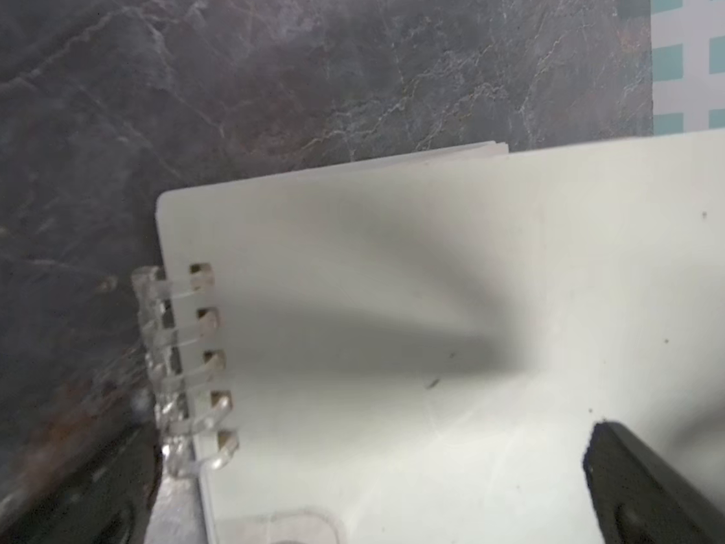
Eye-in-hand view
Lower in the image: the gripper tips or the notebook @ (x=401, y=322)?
the gripper tips
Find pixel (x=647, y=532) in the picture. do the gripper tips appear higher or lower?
higher
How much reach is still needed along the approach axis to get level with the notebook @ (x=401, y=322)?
0.023 metres
